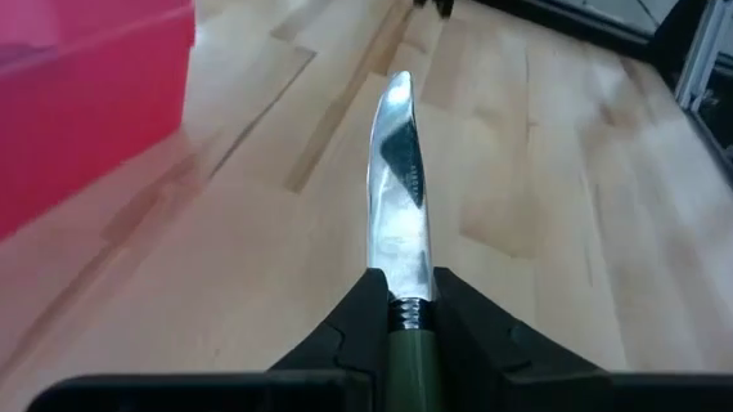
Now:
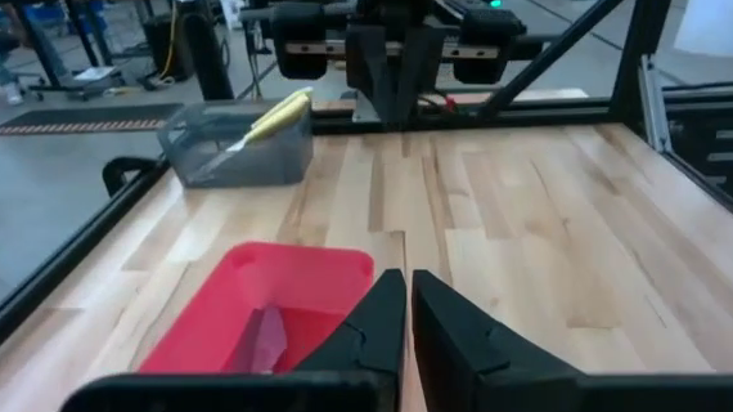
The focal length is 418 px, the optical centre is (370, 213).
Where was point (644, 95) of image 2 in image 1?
[698, 39]
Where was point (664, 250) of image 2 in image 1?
[635, 201]
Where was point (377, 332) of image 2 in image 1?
on the gripper
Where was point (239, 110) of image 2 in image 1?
out of view
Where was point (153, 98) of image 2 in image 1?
out of view
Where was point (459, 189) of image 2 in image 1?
[419, 44]
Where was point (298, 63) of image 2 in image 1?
out of view
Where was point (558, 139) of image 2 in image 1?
[571, 51]
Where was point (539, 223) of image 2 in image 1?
[496, 114]
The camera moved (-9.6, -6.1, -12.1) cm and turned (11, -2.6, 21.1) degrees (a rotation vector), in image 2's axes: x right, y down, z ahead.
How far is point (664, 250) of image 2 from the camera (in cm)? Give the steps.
In image 1: (635, 201)
Lens distortion: small
With the camera's turn undone = (635, 201) rotated by (-11, 2.6, -21.1) degrees = (651, 180)
Disparity in y = 180 - 250 = -70 px
Pixels from centre = 180 - 213 = -33 px
Depth = (focal length · move down - pixels from centre · move ahead) / disparity = (418 · (-6.1) - (-33) · (-12.1)) / (-70) = (-2549.8 - 399.3) / (-70) = -2949.1 / (-70) = 42.1 cm
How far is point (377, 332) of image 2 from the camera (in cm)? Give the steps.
In image 1: it moves with the camera, so can't triangulate
Depth ≈ 7.0 cm
